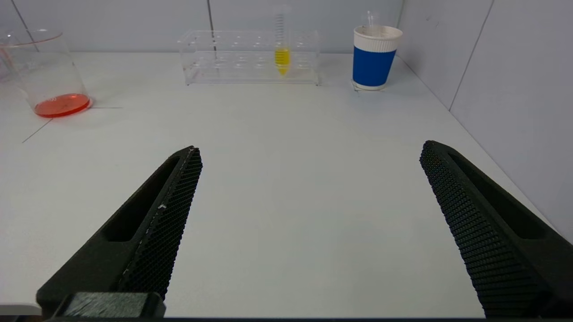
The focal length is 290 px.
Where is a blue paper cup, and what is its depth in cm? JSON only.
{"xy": [377, 38], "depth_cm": 44.1}
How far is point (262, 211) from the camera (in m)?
0.28
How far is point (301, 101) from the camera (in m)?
0.47
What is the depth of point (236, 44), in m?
0.65
